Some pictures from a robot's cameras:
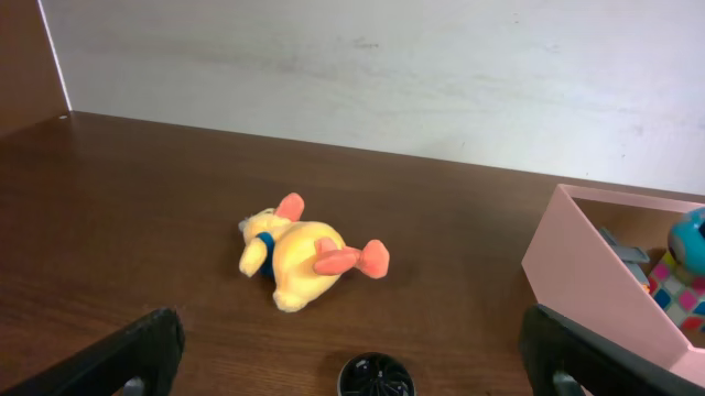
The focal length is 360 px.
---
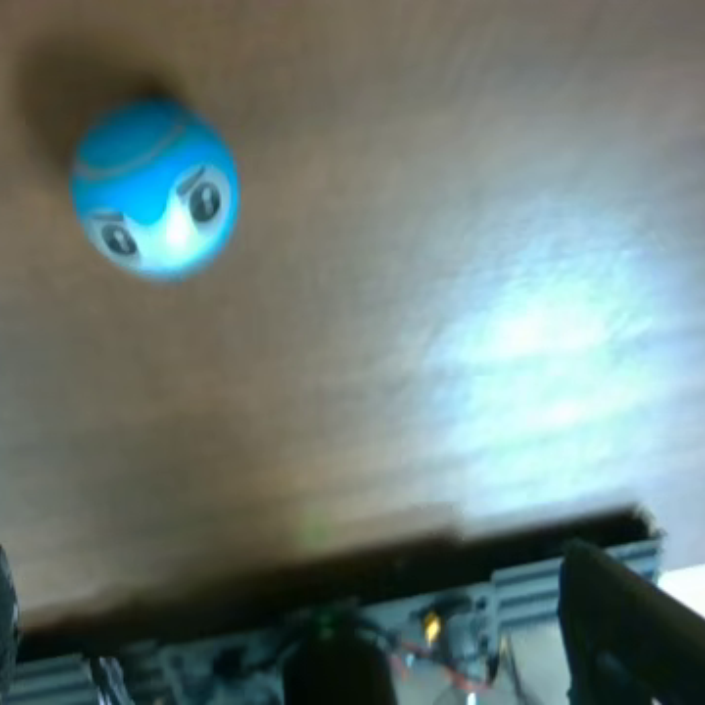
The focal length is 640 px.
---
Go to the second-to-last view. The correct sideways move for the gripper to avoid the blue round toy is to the left.
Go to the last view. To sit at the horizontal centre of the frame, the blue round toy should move right.
